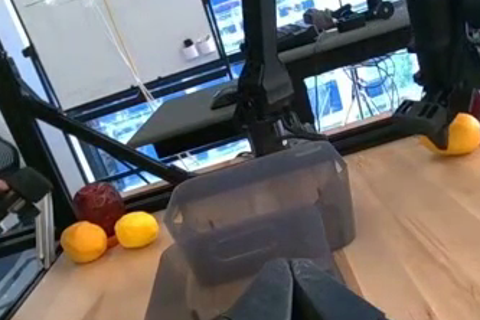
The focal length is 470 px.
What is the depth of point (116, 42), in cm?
306.2
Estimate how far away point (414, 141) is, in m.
0.718
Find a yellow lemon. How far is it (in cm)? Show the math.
Position in the image: (134, 227)
Endpoints: (116, 229), (157, 229)
Apparent size = 157 - 116 = 41 px
Actual size ≈ 5.7 cm
Distance = focal length * actual size / apparent size = 470 * 5.7 / 41 = 65.3 cm
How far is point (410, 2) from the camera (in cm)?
49.0
